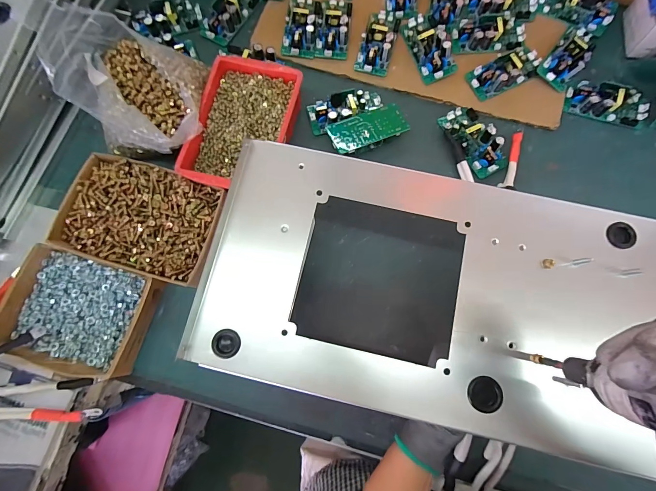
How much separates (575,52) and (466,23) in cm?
17.4

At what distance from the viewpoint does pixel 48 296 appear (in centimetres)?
43.3

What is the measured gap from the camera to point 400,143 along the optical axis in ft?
1.624

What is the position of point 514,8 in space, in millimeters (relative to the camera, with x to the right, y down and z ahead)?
(309, -394, 527)

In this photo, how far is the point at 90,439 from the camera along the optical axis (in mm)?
744

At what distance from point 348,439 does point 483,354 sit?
20.4 cm

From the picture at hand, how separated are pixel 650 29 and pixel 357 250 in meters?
0.560

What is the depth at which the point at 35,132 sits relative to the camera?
462 mm

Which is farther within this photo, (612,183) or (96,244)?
(612,183)

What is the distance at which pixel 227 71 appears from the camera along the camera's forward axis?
1.569 ft

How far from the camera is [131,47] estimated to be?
44.7 centimetres

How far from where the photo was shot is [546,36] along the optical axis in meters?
0.525

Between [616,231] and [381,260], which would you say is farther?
[381,260]

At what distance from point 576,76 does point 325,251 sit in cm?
48.8

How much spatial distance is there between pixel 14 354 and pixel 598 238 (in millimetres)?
687

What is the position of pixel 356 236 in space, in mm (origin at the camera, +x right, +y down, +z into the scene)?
(41, -13, 465)

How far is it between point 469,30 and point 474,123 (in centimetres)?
15.7

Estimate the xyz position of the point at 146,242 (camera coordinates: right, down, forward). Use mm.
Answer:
(-242, -4, 425)

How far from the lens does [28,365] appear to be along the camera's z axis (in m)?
0.420

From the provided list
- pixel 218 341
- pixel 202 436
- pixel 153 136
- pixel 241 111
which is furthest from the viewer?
pixel 202 436

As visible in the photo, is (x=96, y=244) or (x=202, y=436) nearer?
(x=96, y=244)

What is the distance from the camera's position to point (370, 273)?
45.7 centimetres

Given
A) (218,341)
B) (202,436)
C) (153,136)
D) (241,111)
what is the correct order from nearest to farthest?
(218,341) → (153,136) → (241,111) → (202,436)
